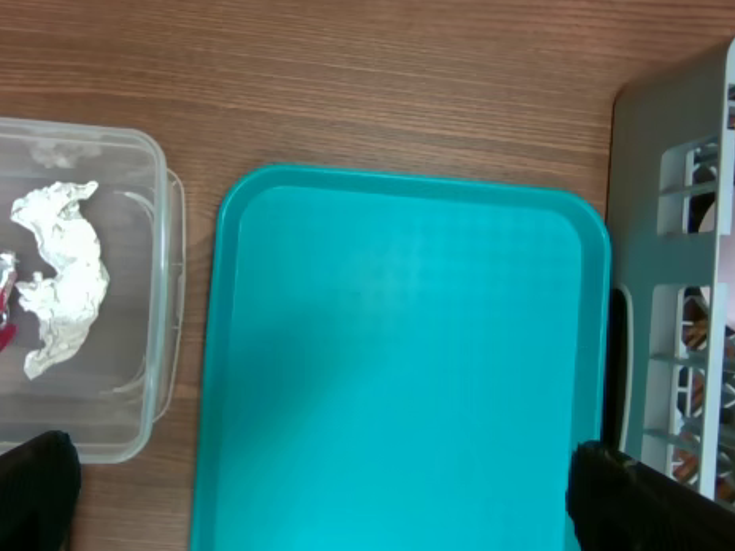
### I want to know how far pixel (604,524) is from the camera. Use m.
Around 0.087 metres.

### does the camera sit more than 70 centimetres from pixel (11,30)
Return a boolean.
False

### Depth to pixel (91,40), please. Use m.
Around 0.373 metres.

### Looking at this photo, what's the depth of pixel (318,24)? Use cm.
Around 40.2 centimetres.

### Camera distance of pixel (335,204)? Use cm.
Around 39.7 centimetres.

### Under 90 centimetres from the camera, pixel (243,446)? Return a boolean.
True

